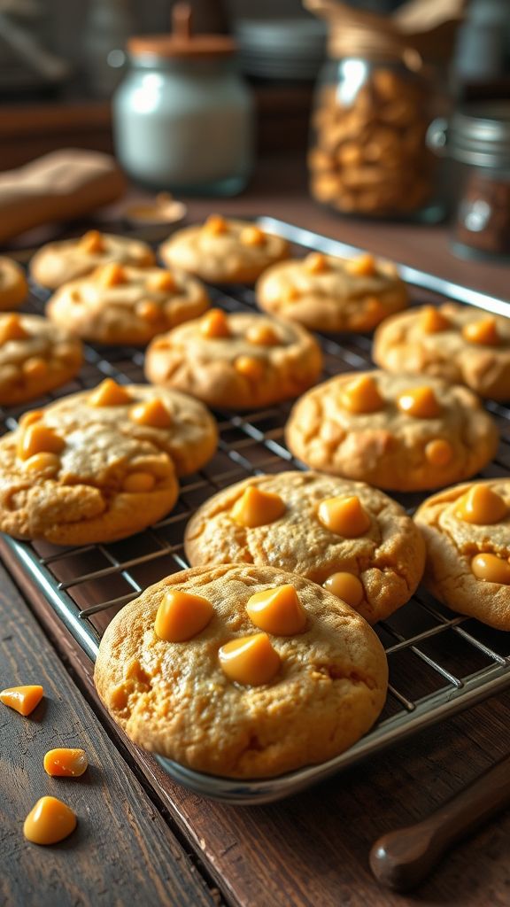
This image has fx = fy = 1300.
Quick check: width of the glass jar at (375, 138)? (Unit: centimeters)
roughly 9.7 centimeters
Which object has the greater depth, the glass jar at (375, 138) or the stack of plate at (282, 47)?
the stack of plate
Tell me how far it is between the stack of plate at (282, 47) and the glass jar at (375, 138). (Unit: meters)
roughly 0.286 meters
